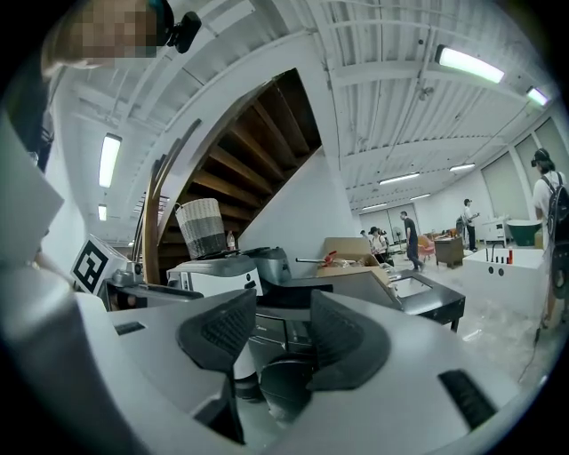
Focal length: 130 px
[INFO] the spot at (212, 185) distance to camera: 125 cm.
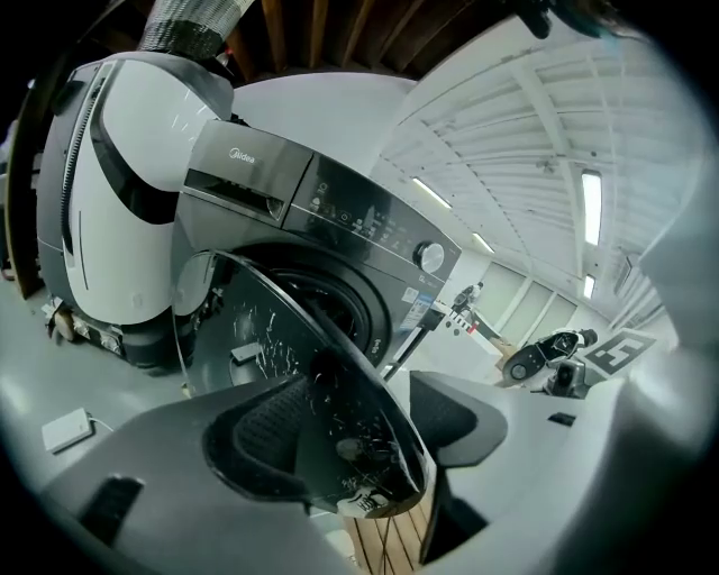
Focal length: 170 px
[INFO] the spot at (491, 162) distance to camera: 174 cm.
